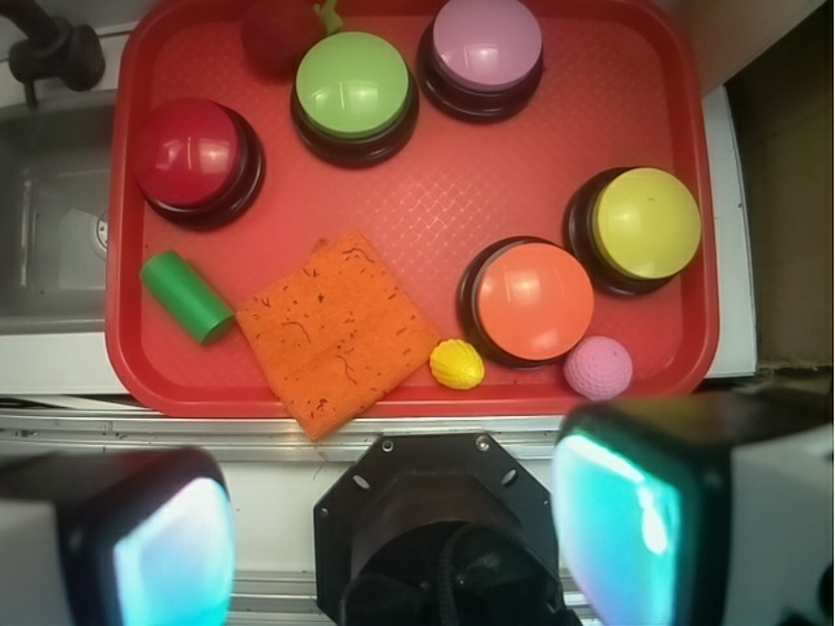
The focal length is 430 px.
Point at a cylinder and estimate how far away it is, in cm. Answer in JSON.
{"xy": [187, 296], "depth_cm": 26.1}
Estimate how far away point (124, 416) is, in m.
0.283
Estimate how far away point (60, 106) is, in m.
0.312
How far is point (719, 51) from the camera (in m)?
0.273
